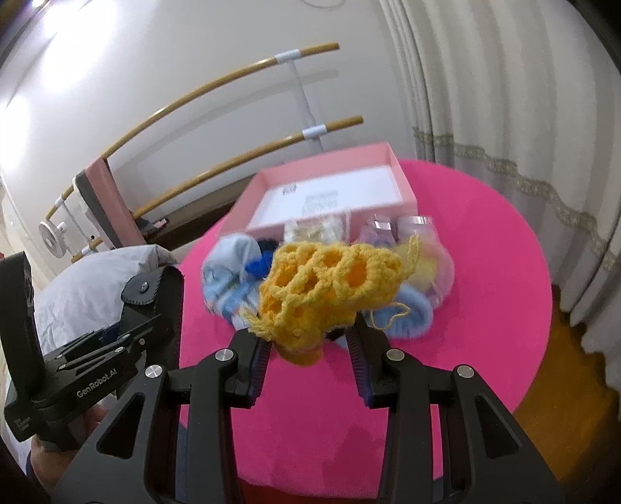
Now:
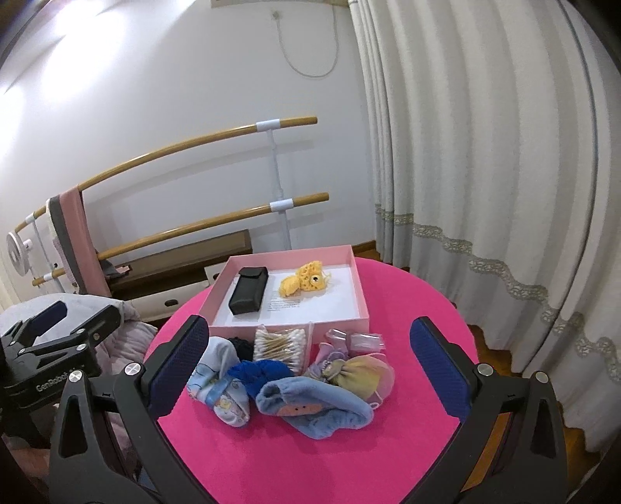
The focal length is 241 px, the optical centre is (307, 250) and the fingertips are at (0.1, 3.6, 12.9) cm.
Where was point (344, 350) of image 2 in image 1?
[390, 239]
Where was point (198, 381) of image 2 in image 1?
[214, 288]
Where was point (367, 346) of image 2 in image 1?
[417, 231]
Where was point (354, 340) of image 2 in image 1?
[401, 227]
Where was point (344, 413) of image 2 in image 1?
[395, 313]
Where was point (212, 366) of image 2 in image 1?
[231, 268]
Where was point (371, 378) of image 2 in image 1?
[426, 264]
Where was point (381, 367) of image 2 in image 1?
[437, 251]
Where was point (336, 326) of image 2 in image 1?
[378, 213]
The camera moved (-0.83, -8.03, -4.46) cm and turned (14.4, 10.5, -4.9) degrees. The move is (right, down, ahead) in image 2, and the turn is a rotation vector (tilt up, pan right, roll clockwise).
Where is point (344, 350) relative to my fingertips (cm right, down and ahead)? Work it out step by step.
Same point in image 1: (390, 239)
Lens distortion: too large to triangulate
Depth by eye ≈ 31.6 cm
Right of the camera ≈ 5.3 cm
Down from the camera ≈ 14.1 cm
Offset = (right, down, depth) - fingertips = (5.3, 14.1, 31.6) - (0.1, 3.6, 12.9) = (5.2, 10.5, 18.7) cm
If I closed now, would that point be between the fingertips? no
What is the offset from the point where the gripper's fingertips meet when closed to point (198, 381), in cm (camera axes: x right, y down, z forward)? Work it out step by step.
Same point in image 1: (214, 288)
Lens distortion: too large to triangulate
Depth by eye ≈ 25.3 cm
Right of the camera ≈ -14.0 cm
Down from the camera ≈ 16.9 cm
Offset = (right, down, depth) - fingertips = (-14.0, 16.9, 25.3) - (0.1, 3.6, 12.9) = (-14.1, 13.3, 12.4) cm
If I closed now, would that point be between the fingertips? no
